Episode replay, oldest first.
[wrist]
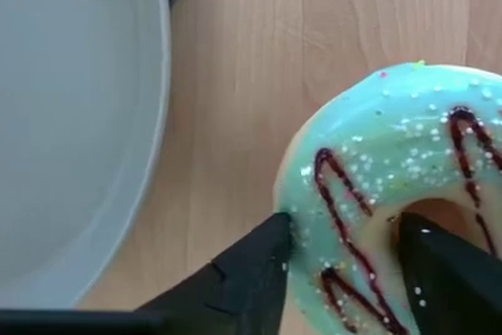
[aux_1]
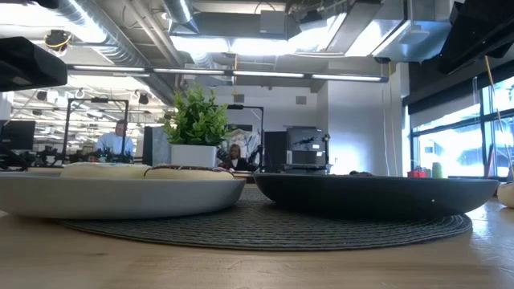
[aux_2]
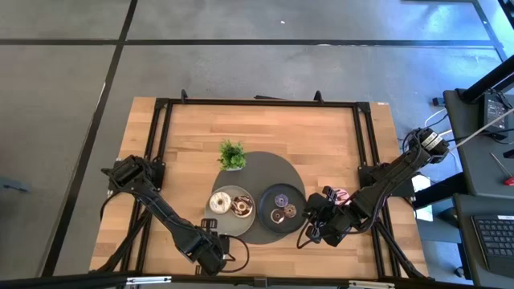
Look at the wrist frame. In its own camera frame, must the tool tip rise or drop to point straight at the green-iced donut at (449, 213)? up
